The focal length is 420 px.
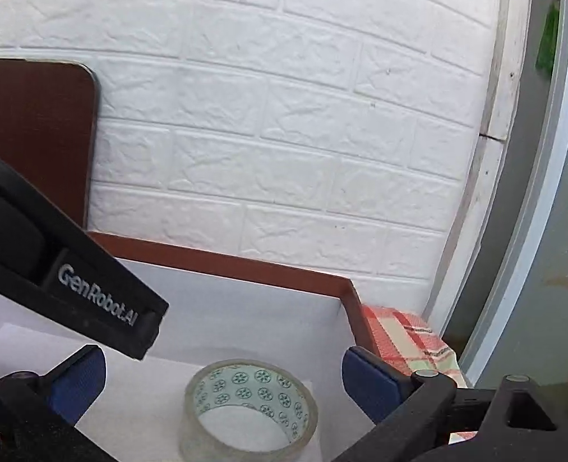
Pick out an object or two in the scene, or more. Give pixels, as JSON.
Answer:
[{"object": "tape", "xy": [252, 410]}]

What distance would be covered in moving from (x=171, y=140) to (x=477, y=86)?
1.497 feet

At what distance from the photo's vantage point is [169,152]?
0.531 metres

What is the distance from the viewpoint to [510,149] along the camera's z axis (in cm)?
58.9

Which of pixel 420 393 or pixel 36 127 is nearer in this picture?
pixel 420 393

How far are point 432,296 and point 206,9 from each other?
54.3 centimetres

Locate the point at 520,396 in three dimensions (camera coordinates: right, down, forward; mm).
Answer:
(55, 36, 79)

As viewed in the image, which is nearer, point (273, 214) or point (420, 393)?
point (420, 393)

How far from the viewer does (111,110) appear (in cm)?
50.0

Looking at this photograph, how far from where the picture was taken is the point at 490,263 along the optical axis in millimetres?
644

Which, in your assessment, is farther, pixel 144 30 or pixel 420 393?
pixel 144 30

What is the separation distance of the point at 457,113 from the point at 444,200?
0.434 ft

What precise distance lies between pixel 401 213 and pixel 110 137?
0.425m

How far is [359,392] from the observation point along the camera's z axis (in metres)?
0.117

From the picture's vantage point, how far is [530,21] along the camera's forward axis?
53.0 cm

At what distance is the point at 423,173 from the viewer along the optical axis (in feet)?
1.929

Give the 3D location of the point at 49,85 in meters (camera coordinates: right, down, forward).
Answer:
(-0.298, -0.196, 0.457)

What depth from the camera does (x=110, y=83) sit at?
490 millimetres
